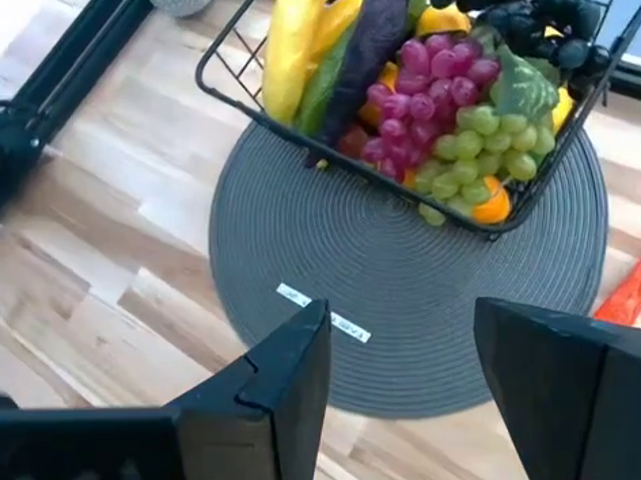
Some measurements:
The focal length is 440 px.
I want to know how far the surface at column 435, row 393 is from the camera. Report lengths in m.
0.351 metres

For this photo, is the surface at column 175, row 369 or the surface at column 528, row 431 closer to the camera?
The surface at column 528, row 431

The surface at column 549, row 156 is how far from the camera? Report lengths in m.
0.286 metres

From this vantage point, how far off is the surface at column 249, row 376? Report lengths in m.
0.068 metres

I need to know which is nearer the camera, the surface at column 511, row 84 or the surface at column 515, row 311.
The surface at column 515, row 311

